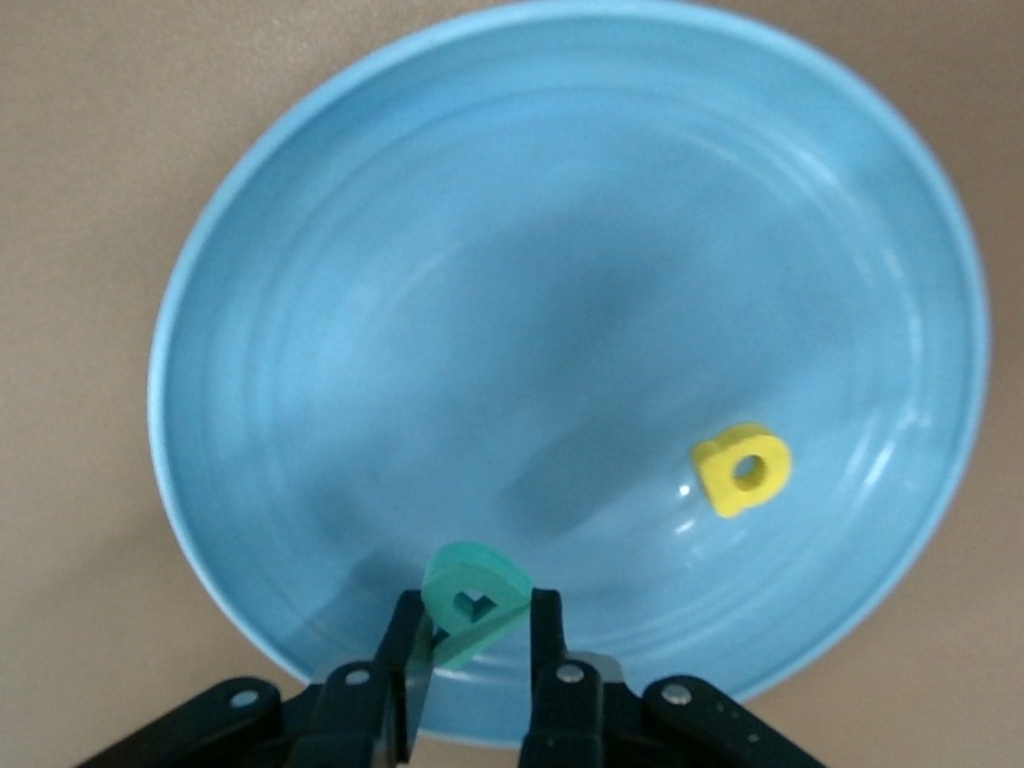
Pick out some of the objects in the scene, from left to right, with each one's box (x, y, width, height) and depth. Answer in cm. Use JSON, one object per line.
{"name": "blue plate", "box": [149, 0, 838, 698], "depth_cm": 15.6}
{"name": "yellow plastic letter", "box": [691, 424, 101, 94], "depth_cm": 17.5}

